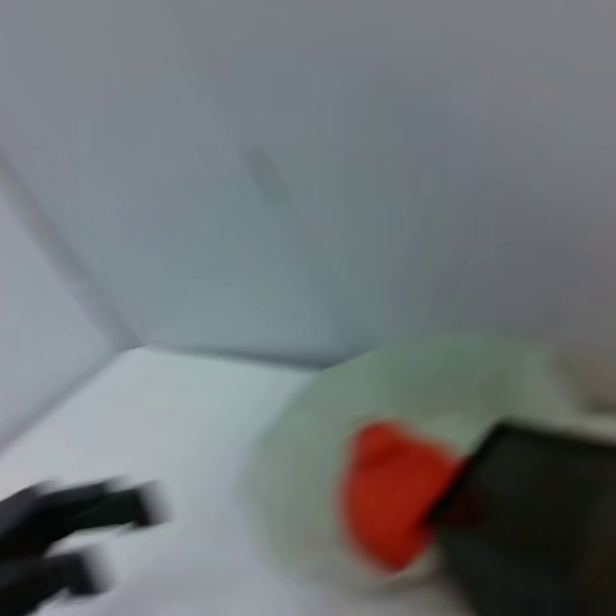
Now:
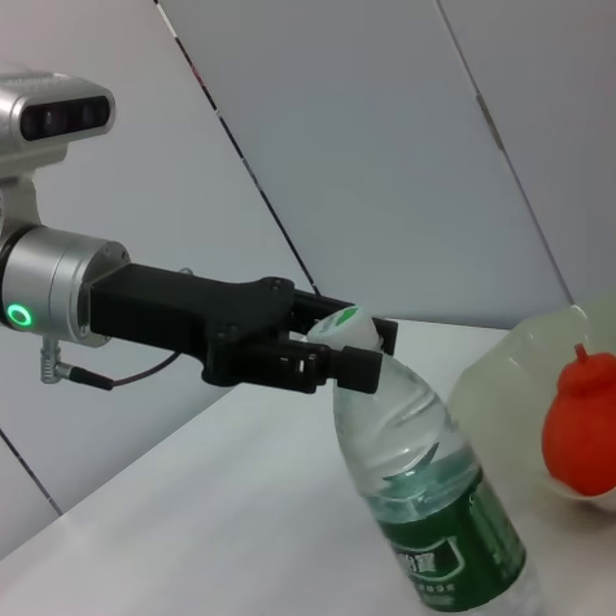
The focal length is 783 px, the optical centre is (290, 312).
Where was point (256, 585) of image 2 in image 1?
out of view
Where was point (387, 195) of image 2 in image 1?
[168, 235]
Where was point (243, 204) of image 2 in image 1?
[13, 235]
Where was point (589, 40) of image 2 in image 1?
[353, 108]
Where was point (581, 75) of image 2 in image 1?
[348, 140]
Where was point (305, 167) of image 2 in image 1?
[80, 201]
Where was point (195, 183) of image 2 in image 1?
out of view
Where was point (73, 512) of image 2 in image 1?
out of view
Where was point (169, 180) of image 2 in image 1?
out of view
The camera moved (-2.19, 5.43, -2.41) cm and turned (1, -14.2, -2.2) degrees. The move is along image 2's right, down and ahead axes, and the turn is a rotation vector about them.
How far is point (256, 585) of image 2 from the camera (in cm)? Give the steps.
Same point in image 1: out of view, so can't triangulate
Estimated depth: about 56.2 cm
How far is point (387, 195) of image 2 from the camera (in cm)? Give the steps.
Same point in image 1: (168, 235)
Lens distortion: small
With the camera's turn undone = (168, 235) rotated by (-1, 14.2, 2.2) degrees = (366, 248)
Parallax in y = 248 - 195 = 53 px
Pixels from centre = 248 - 312 = -64 px
Depth = (focal length * move down - pixels from centre * move ahead) / parallax = (783 * 5.43 - (-64) * (-2.41)) / 53 = (4251.69 - 154.24) / 53 = 4097.45 / 53 = 77.3 cm
